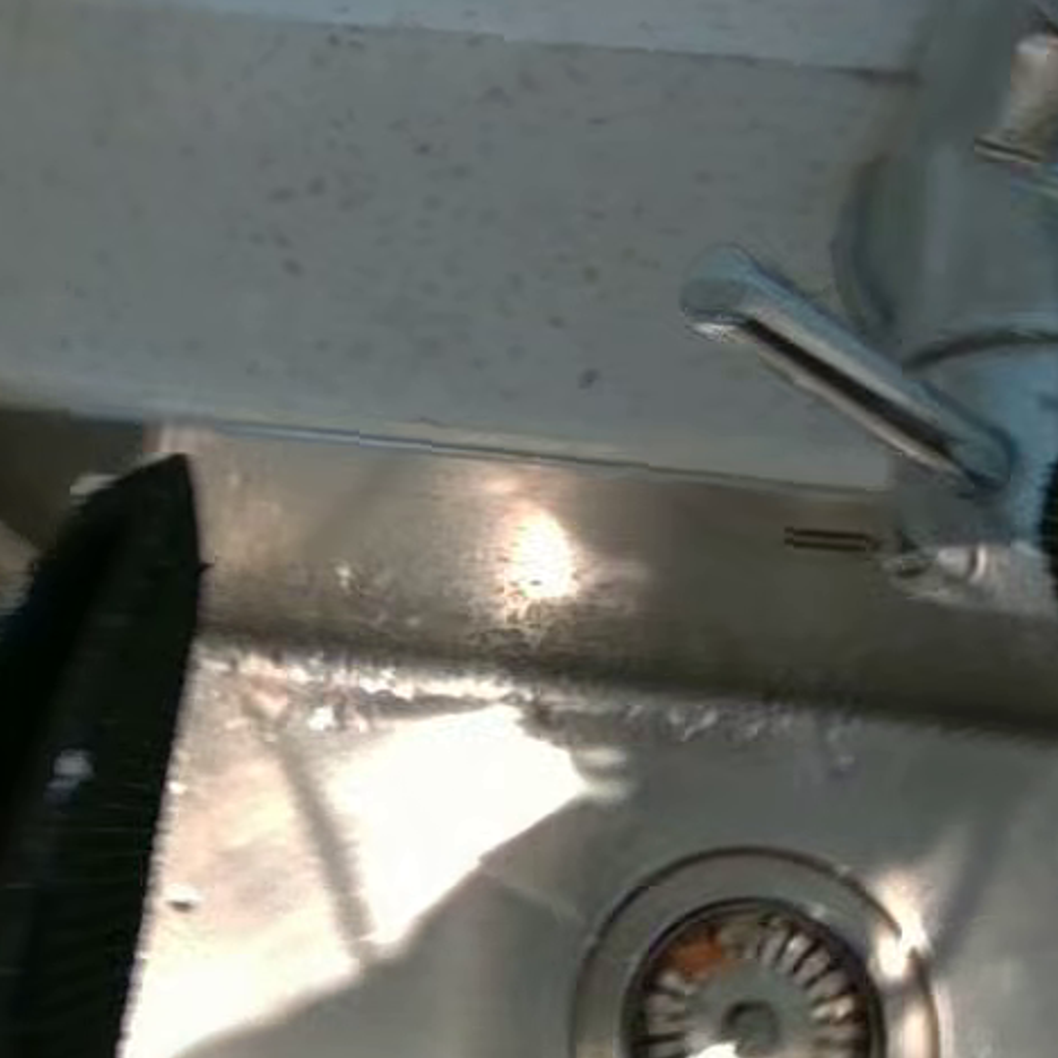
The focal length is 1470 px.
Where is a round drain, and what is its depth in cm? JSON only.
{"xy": [749, 991], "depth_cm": 50.9}
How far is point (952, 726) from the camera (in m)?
0.517
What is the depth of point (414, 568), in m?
0.411
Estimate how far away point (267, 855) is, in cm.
51.8
